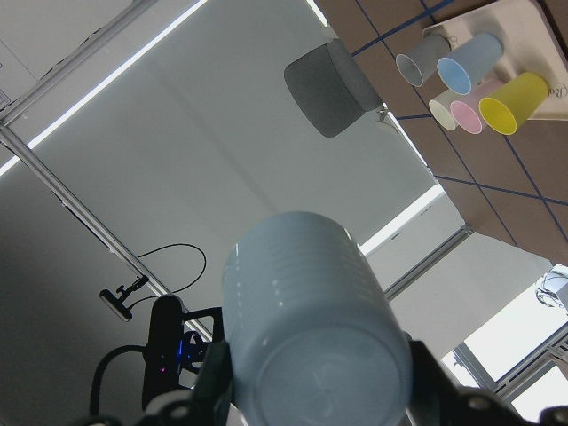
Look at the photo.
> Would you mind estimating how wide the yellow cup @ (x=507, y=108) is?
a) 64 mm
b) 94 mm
a)
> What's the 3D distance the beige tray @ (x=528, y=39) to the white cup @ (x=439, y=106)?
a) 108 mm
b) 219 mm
b)
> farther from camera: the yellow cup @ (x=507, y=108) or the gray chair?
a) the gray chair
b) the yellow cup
a)
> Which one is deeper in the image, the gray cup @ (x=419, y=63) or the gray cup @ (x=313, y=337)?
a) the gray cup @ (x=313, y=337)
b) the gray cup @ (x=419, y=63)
b)
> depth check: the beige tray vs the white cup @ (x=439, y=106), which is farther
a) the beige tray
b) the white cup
b)
